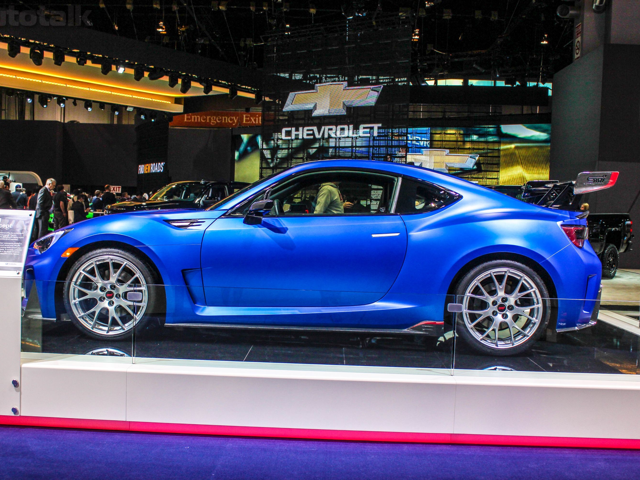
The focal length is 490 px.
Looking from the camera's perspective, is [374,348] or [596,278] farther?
[596,278]

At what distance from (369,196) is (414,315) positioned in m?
0.94

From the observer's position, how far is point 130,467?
2.09 metres

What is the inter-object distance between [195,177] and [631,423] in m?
19.3

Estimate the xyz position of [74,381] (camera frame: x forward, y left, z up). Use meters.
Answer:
(2.39, 1.19, -0.69)

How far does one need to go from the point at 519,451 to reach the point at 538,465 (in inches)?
4.5

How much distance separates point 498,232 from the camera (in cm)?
313

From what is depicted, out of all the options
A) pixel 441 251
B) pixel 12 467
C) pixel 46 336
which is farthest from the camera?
pixel 441 251

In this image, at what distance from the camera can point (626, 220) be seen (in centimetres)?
915

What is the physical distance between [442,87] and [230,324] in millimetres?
19065

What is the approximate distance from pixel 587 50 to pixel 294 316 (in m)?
12.1

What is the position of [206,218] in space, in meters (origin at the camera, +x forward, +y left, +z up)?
(3.25, 0.75, 0.14)

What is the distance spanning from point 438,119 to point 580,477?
1763 centimetres

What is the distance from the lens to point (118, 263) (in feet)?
10.5

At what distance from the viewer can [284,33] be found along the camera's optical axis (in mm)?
10831

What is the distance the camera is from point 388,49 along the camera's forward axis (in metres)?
9.83

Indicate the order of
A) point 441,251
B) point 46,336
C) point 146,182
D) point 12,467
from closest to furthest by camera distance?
1. point 12,467
2. point 46,336
3. point 441,251
4. point 146,182

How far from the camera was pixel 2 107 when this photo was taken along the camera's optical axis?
2530cm

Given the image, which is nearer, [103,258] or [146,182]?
[103,258]

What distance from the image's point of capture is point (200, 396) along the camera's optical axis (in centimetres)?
235

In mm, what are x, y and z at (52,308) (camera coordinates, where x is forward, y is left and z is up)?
(2557, 1393, -358)

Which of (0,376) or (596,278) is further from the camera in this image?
(596,278)

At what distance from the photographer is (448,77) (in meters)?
21.3
